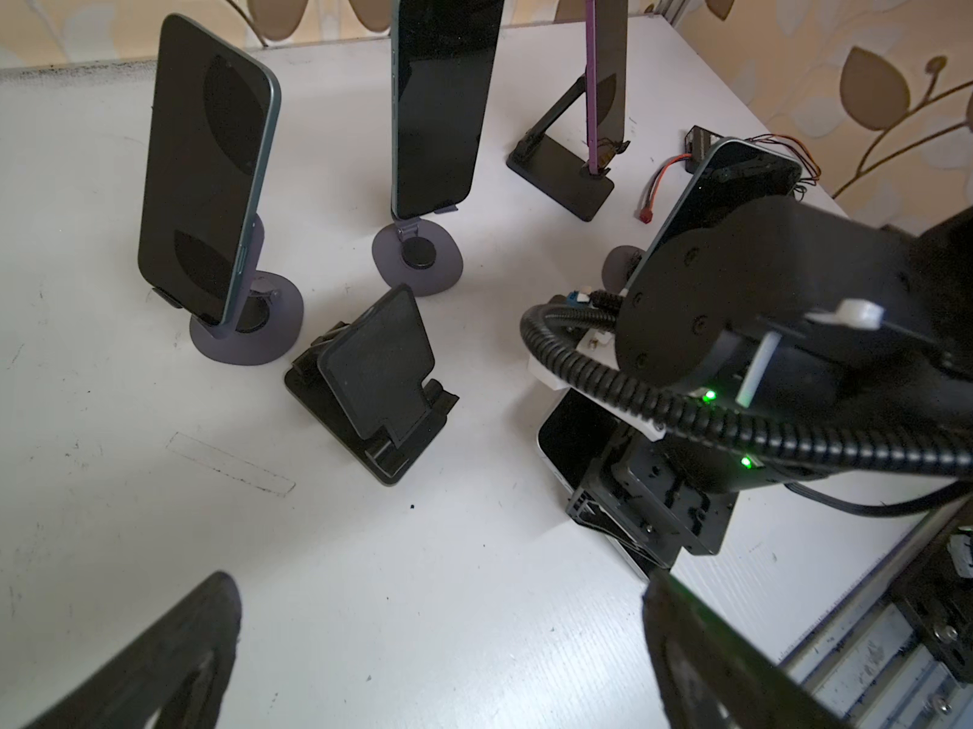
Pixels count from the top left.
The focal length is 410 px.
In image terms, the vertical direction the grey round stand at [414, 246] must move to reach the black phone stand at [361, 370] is down.
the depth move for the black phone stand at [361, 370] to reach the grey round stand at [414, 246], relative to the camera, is farther
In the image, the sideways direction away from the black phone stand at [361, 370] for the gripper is right.
